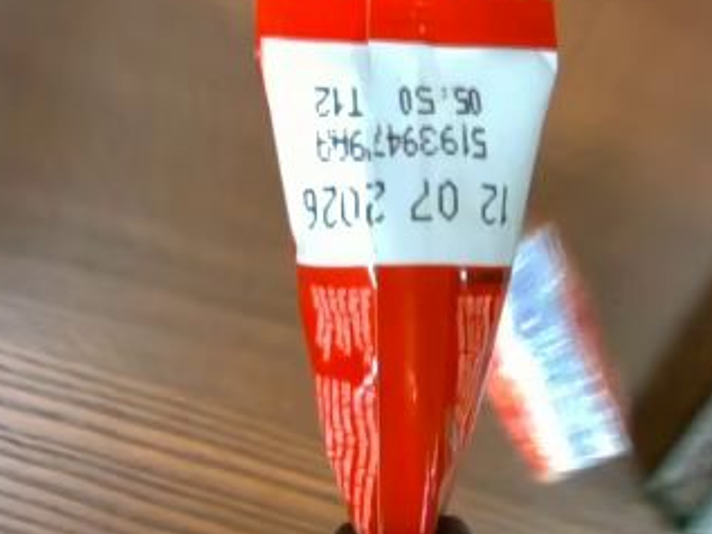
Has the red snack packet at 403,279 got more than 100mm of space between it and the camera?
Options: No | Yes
No
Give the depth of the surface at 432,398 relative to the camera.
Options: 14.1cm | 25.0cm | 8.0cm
8.0cm
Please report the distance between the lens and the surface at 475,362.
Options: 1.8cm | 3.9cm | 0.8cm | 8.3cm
8.3cm
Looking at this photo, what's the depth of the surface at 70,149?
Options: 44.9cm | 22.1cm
22.1cm
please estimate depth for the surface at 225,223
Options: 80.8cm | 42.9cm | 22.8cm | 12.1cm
22.8cm
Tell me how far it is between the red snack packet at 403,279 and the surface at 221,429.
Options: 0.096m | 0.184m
0.184m
